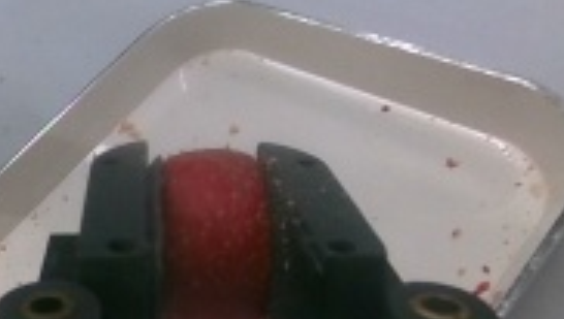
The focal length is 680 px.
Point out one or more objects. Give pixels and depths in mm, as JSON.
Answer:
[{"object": "tray", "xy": [556, 150], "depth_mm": 181}]

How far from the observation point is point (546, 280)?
0.567ft

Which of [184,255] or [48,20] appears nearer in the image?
[184,255]

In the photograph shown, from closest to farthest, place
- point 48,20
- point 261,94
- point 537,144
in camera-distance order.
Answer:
1. point 537,144
2. point 261,94
3. point 48,20

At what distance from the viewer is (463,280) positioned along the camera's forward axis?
0.569 ft

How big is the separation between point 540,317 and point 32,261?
143 millimetres

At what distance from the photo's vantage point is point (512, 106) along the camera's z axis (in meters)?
0.191

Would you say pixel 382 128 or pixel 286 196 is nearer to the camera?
pixel 286 196

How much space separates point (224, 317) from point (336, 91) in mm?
143

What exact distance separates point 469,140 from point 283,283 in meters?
0.126

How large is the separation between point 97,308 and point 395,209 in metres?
0.133

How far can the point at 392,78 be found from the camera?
212mm

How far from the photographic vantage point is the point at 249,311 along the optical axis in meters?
0.091

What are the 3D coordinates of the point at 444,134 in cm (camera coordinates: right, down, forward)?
(4.4, -0.7, 20.3)

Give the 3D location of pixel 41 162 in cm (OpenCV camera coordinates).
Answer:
(-8.3, 0.1, 22.4)

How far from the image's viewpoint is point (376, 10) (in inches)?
9.86

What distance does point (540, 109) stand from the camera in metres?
0.184

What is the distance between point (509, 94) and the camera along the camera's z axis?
191 millimetres
